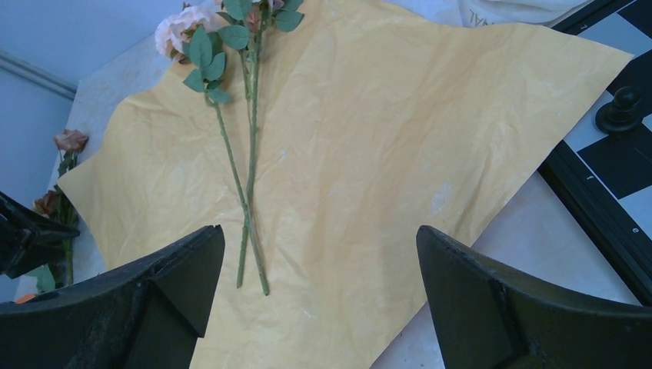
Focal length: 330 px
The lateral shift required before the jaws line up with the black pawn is 17 centimeters to the right.
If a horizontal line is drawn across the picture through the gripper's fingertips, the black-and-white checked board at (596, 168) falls above it.
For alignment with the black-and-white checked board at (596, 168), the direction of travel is right.
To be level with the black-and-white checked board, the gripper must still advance 5 centimeters.
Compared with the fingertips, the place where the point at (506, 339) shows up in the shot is lower.
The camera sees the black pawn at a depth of 19 centimeters.
